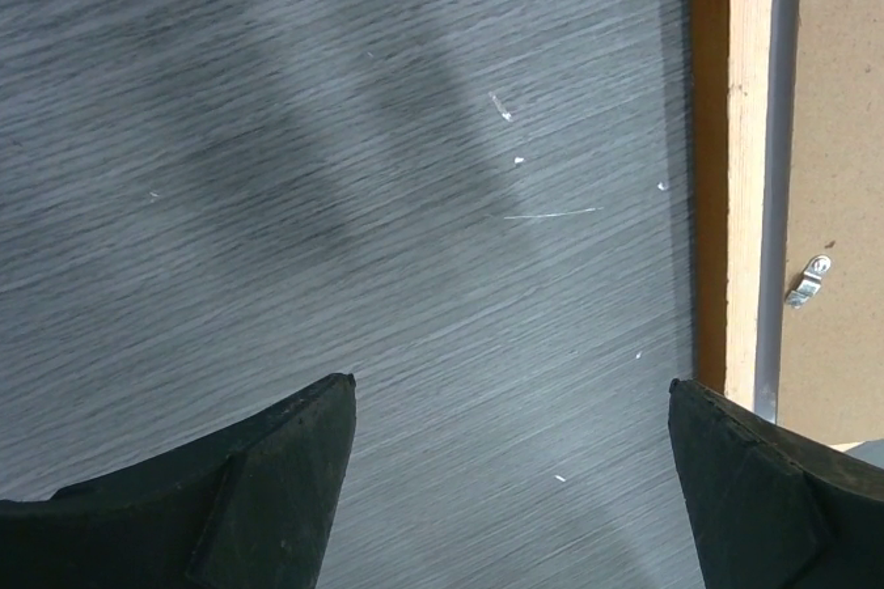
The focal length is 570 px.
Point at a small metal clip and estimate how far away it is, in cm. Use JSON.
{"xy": [819, 265], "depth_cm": 22.6}
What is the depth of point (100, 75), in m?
0.137
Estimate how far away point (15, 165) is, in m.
0.140
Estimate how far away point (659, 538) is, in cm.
31.3
